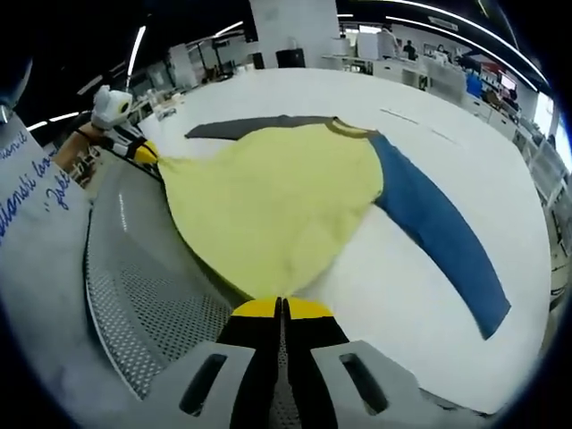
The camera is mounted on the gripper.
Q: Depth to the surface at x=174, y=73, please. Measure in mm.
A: around 4000 millimeters
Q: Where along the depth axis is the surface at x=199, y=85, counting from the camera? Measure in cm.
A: around 447.7 centimeters
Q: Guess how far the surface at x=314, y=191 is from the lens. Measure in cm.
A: around 28.7 centimeters
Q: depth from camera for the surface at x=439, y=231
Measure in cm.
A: around 20.6 centimeters
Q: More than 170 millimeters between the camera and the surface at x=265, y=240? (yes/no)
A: yes
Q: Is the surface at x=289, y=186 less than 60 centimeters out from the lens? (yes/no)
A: yes
